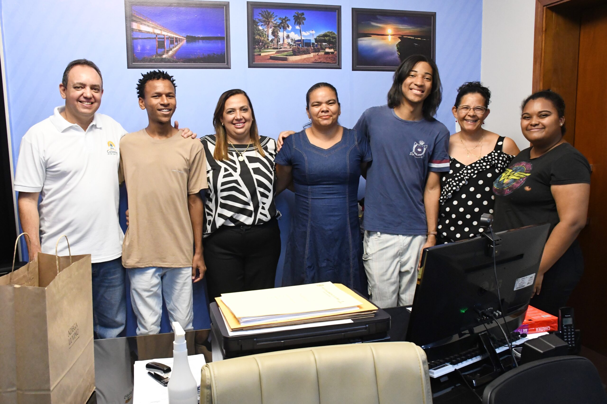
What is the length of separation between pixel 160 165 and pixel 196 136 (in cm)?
35

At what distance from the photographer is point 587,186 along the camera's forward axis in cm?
198

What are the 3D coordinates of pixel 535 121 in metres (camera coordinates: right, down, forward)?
(1.11, -0.39, 2.14)

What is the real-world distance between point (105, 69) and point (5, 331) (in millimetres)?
2048

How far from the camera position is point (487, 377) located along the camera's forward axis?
1.16 m

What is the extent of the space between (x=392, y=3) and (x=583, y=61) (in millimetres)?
1228

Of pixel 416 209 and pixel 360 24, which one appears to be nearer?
pixel 416 209

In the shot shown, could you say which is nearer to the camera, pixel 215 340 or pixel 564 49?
pixel 215 340

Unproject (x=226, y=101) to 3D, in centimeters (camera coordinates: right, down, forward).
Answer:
(-42, -55, 243)

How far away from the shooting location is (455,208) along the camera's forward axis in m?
2.35

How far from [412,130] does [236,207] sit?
1.01 meters

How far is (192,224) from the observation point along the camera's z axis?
8.02 ft

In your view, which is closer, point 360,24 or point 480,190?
point 480,190

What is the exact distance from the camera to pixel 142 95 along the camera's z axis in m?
2.37

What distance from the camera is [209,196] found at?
240 cm

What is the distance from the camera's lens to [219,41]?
273 centimetres

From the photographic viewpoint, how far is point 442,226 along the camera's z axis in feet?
7.83

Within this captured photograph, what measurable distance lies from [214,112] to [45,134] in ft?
3.05

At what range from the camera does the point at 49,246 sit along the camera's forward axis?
2.16 metres

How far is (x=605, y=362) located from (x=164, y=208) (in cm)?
257

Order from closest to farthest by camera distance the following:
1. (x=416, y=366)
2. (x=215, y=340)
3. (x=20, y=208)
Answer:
(x=416, y=366) → (x=215, y=340) → (x=20, y=208)

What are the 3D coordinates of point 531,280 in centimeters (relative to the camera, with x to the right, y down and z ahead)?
(67, 23, 133)

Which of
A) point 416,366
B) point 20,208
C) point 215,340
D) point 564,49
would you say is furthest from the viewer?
point 564,49
